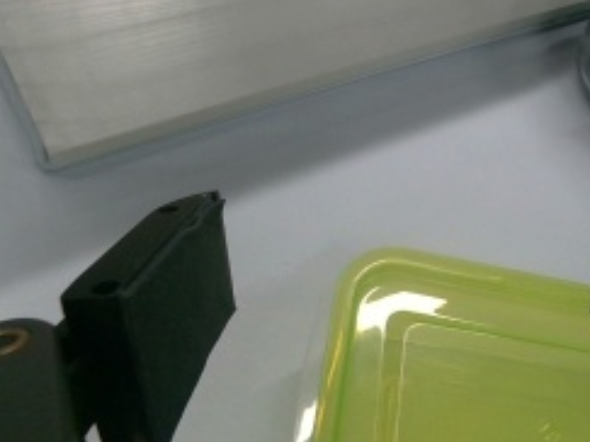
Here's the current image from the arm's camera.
- The spot at pixel (537, 25) or the spot at pixel (15, 47): which one is nearer the camera?
A: the spot at pixel (537, 25)
B: the spot at pixel (15, 47)
- B: the spot at pixel (15, 47)
- What distance separates the spot at pixel (333, 112) from the camera?
A: 29.1 centimetres
B: 15.6 centimetres
- A: 29.1 centimetres
- Is the separation between the spot at pixel (52, 161) and the camera under 17 centimetres?
A: No
B: Yes
- A: No
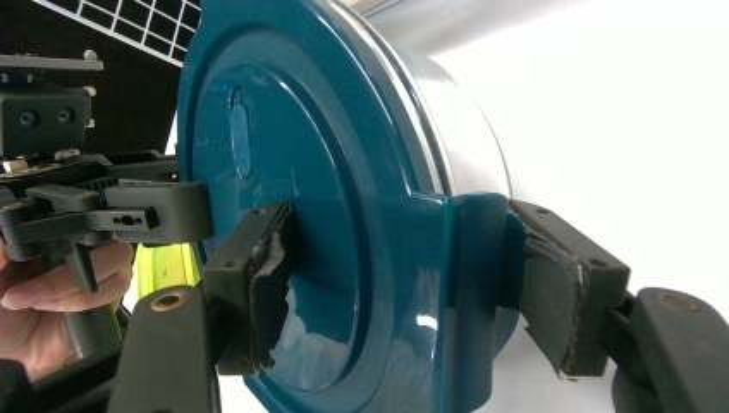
- The spot at pixel (385, 214) or the spot at pixel (702, 45): which one is nearer the camera?
A: the spot at pixel (702, 45)
B: the spot at pixel (385, 214)
- B: the spot at pixel (385, 214)
- What distance separates the spot at pixel (246, 104) from the camera?
A: 20.1 centimetres
B: 10.7 centimetres
- B: 10.7 centimetres
- Is the separation between the spot at pixel (673, 305) and the camera under 2 centimetres?
A: No
B: Yes
- A: No
